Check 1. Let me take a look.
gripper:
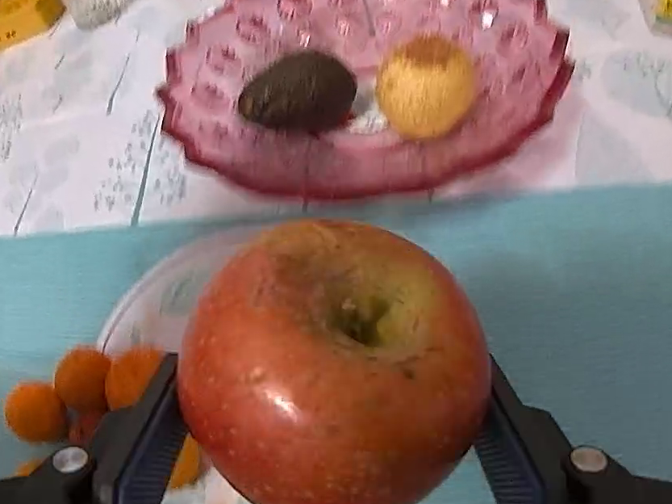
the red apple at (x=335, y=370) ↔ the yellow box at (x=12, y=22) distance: 73.3 cm.
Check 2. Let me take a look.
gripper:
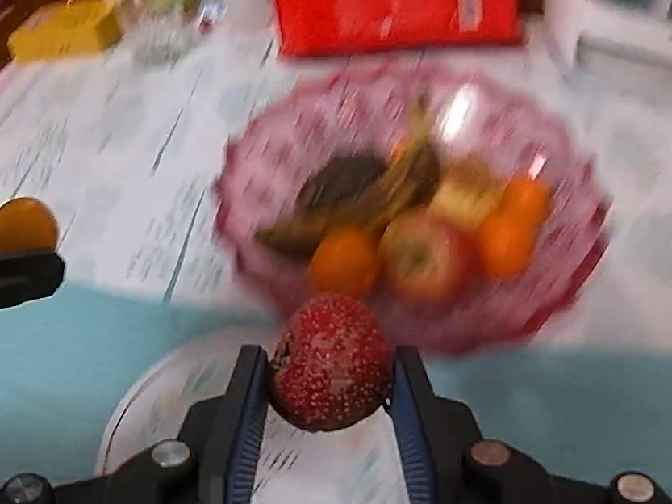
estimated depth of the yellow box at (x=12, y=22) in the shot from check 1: 55.6 cm.
